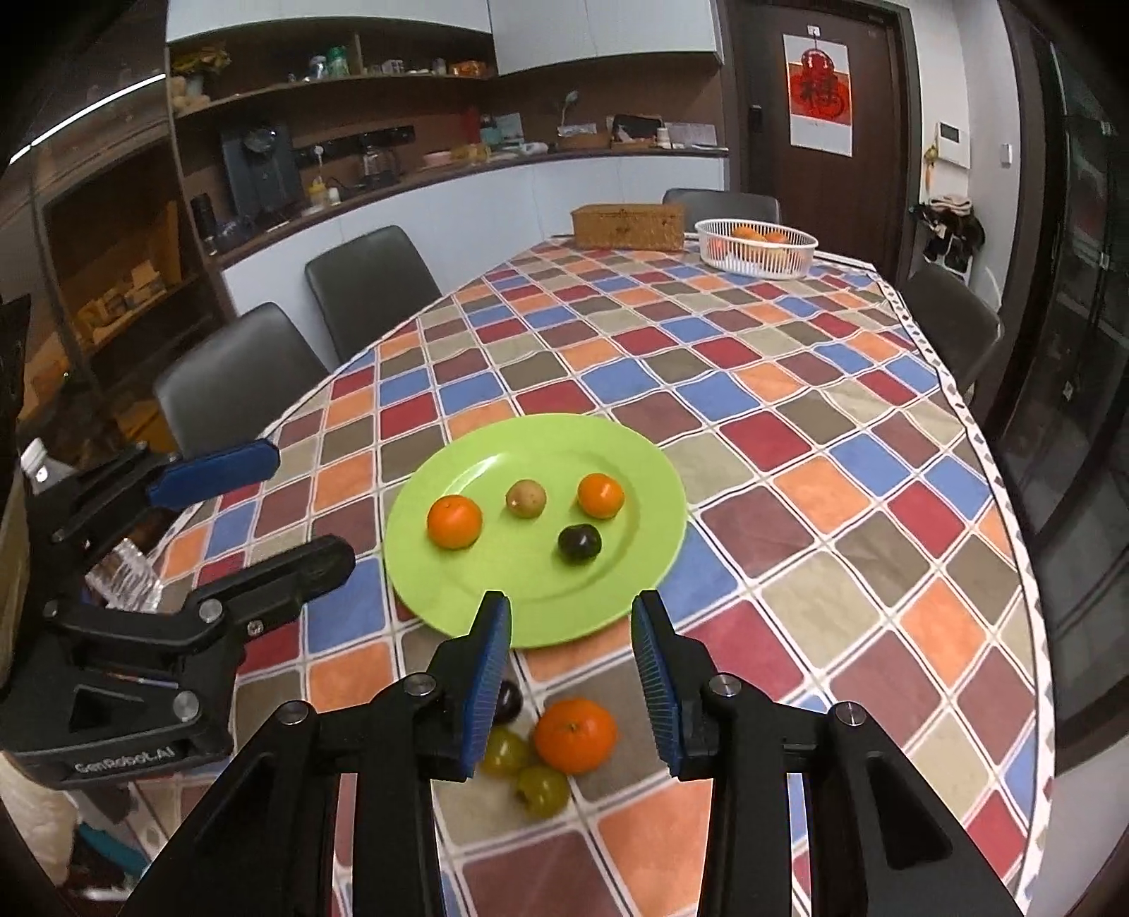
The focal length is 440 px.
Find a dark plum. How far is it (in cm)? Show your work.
Location: (580, 543)
Edges: (557, 544), (601, 544)
Apparent size = 601 - 557 = 44 px
Real size ~ 2.8 cm
Depth = focal length * real size / apparent size = 440 * 2.8 / 44 = 28.0 cm
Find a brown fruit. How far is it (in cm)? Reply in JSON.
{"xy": [526, 498], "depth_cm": 30.9}
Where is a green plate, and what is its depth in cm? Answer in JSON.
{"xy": [635, 466], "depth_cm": 33.4}
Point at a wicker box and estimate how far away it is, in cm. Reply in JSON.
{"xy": [628, 226], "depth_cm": 85.7}
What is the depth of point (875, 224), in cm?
155.1
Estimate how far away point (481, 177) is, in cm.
138.8
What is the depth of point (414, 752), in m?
0.060
